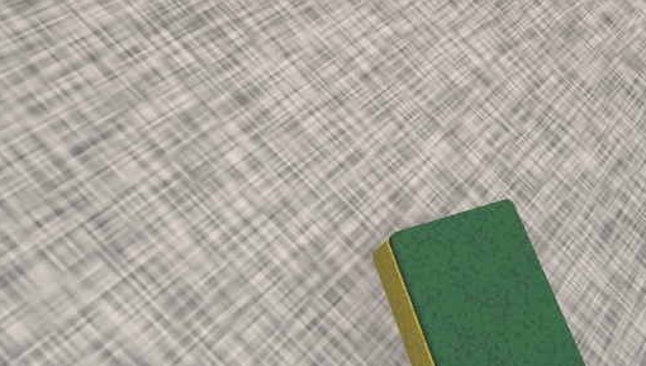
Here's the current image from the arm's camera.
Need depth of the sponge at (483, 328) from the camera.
0.180 metres
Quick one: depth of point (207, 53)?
0.259 metres
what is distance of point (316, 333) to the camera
0.206 metres
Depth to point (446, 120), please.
0.268 metres
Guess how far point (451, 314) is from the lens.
0.180 metres
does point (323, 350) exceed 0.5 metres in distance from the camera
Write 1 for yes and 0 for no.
0
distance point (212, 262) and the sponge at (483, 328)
0.131 metres
